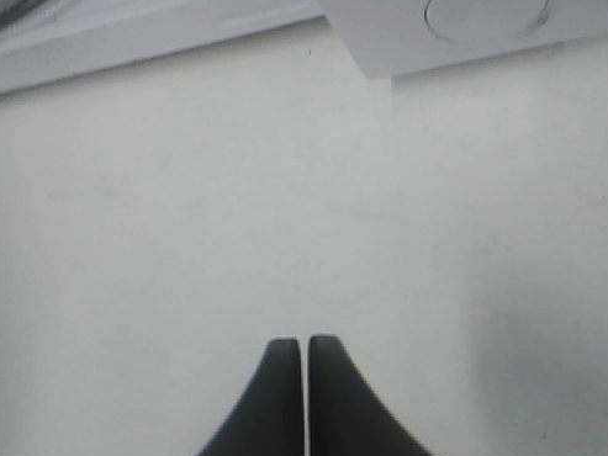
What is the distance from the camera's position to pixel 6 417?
0.264 metres

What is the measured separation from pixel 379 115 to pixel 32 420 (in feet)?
0.623

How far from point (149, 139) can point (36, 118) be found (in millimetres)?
75

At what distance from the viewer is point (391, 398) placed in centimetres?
20.5

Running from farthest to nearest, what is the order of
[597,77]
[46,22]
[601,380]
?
[46,22] > [597,77] > [601,380]

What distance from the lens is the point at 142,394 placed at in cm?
23.9

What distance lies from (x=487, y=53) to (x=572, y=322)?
0.088 meters

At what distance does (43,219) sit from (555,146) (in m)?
0.222

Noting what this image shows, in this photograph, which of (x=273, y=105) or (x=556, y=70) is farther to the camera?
(x=273, y=105)

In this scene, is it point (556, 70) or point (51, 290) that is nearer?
point (556, 70)

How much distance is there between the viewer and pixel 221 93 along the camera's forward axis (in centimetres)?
27.1

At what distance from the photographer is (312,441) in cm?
8.9

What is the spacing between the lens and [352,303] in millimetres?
219

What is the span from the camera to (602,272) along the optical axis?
19.5 cm

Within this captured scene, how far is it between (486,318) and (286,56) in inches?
5.47

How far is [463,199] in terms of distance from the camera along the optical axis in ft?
0.717

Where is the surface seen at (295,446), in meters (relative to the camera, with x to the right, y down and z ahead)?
(-0.001, 0.031, 0.087)

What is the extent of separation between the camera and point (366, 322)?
0.215 meters

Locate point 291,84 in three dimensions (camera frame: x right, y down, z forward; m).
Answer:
(-0.005, -0.061, 0.259)

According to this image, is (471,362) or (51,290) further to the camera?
(51,290)

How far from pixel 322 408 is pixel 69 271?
0.210 meters

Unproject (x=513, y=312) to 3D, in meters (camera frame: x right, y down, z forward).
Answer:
(0.067, 0.027, 0.200)

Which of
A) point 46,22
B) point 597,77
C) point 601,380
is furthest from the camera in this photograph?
point 46,22
